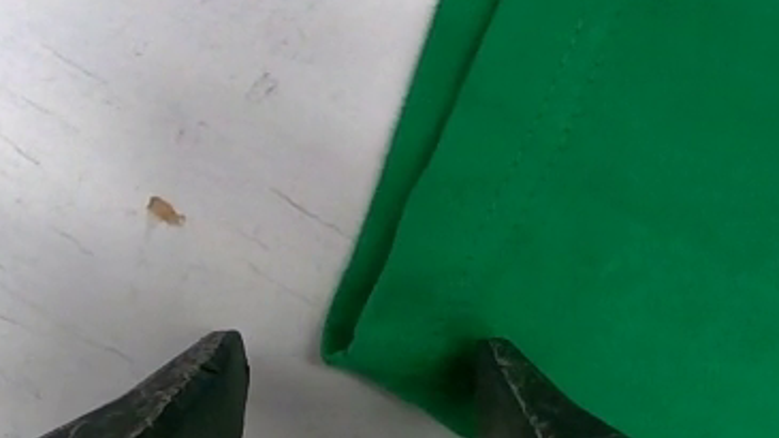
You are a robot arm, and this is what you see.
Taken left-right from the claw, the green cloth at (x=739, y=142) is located 2.6 inches to the right.
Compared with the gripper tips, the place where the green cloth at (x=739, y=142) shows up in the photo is higher.
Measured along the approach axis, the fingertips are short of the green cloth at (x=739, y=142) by 1.1 inches.
